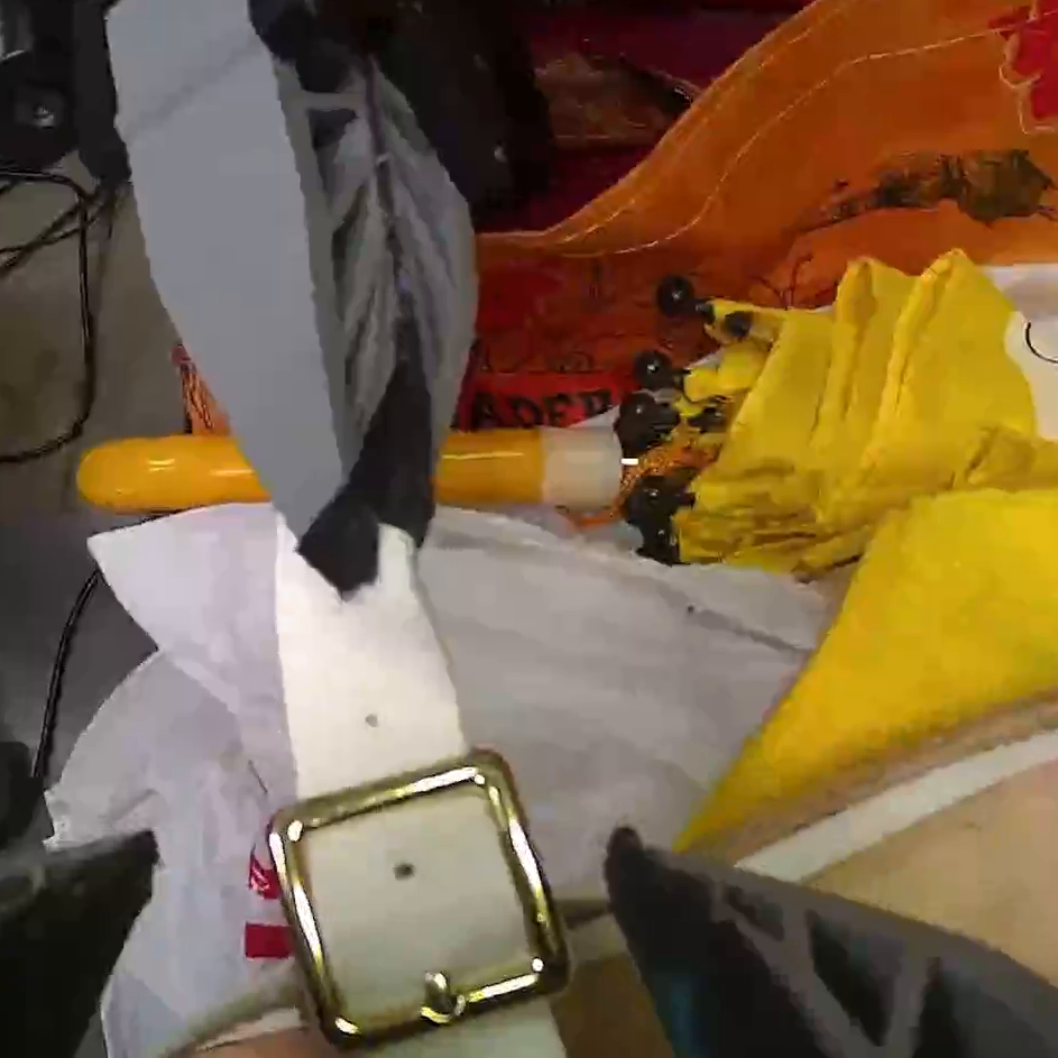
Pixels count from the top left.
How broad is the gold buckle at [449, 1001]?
0.03 metres
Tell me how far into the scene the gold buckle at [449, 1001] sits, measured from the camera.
0.11 metres
